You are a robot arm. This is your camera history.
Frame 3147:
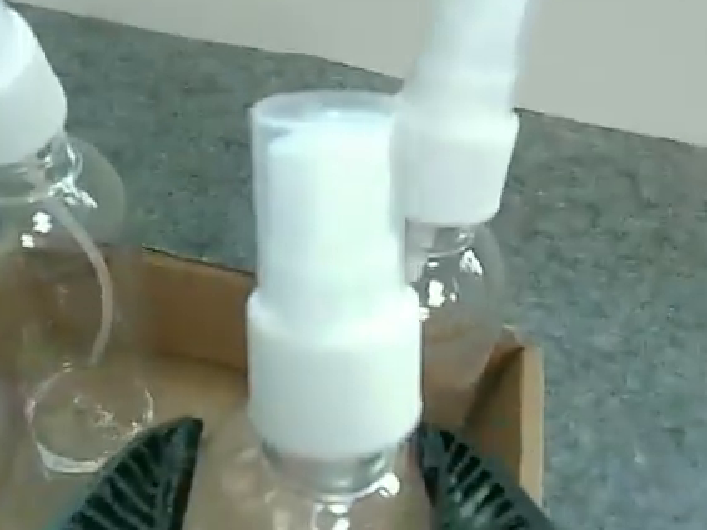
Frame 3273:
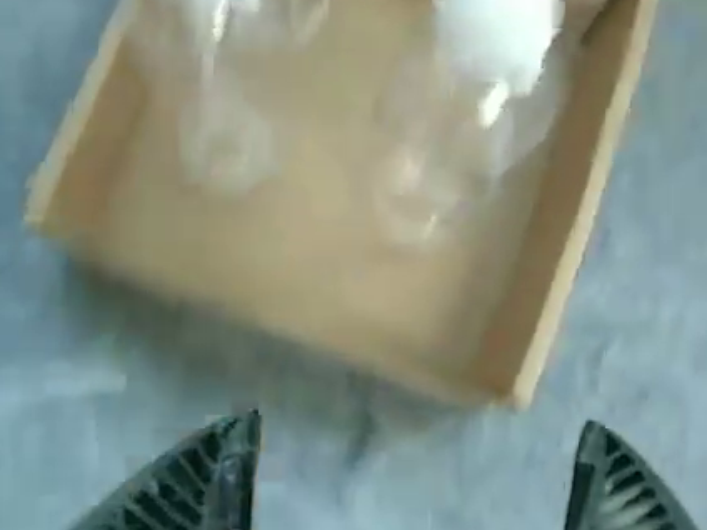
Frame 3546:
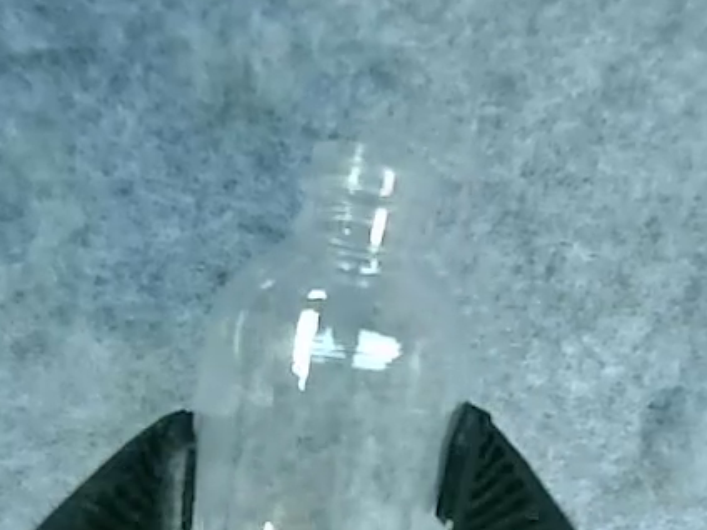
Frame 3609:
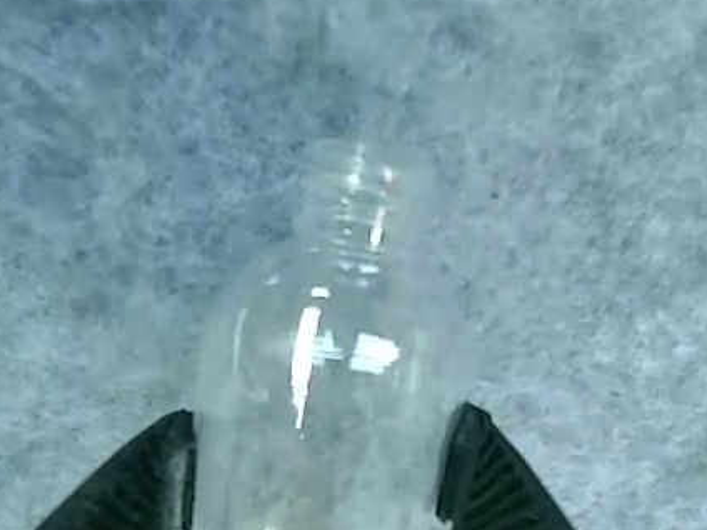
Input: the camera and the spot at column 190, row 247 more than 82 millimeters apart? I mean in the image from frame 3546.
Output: yes
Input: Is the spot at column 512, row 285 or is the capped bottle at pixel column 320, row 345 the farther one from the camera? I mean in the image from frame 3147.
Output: the spot at column 512, row 285
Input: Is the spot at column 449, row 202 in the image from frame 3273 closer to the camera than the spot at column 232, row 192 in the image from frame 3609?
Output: no
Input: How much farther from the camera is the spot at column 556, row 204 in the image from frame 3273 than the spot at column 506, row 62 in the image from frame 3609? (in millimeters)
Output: 121 millimeters
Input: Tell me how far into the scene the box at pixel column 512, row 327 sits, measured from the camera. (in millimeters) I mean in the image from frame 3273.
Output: 235 millimeters
